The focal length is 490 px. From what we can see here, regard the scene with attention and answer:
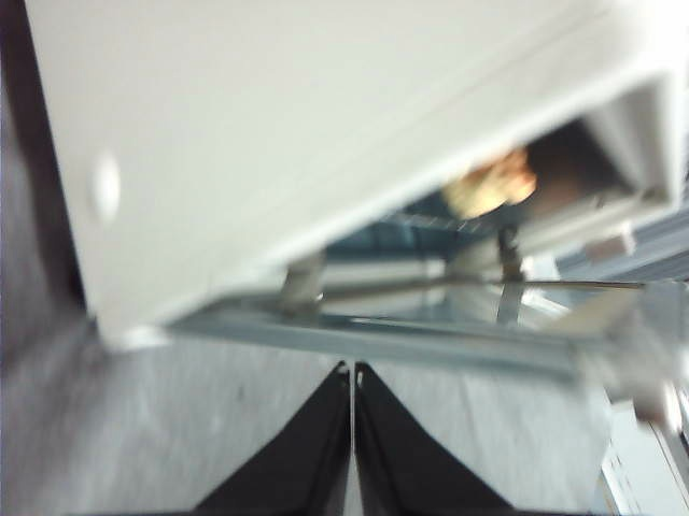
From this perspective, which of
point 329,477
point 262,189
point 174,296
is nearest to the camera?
point 329,477

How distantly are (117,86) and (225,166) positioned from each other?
0.185ft

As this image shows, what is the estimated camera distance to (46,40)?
0.583 feet

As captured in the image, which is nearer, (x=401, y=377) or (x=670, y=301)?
(x=670, y=301)

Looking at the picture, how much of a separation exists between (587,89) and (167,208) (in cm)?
11.0

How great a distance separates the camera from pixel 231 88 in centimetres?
12.4

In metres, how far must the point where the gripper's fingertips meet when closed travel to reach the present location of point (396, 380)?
0.24

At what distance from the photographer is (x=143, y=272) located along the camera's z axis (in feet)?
0.49

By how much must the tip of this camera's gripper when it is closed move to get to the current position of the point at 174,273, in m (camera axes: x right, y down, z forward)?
(-0.052, -0.025, 0.018)

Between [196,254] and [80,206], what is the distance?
0.06m

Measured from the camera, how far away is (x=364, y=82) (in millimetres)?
102

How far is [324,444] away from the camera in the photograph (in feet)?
0.27

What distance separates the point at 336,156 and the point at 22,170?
15.6 centimetres

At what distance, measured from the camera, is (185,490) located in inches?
7.94

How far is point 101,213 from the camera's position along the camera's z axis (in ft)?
0.52

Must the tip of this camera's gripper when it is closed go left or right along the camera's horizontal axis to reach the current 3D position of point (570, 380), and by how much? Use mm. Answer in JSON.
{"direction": "right", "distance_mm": 58}

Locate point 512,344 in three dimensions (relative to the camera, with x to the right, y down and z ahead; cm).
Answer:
(4.5, 2.4, 13.7)

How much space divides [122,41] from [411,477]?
0.491 feet

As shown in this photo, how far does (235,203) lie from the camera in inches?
4.95

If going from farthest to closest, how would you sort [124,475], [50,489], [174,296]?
1. [124,475]
2. [50,489]
3. [174,296]

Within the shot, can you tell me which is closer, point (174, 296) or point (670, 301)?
point (174, 296)

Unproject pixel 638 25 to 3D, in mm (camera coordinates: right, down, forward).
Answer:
(46, -37, 78)

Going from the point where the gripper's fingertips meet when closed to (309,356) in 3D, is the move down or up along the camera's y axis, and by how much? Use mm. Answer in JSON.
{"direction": "down", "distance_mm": 29}

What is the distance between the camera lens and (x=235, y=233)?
0.13 m

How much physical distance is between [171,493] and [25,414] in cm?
6.4

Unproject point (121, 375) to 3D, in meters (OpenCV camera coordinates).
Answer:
(-0.093, 0.047, 0.198)

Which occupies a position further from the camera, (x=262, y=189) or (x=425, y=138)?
(x=262, y=189)
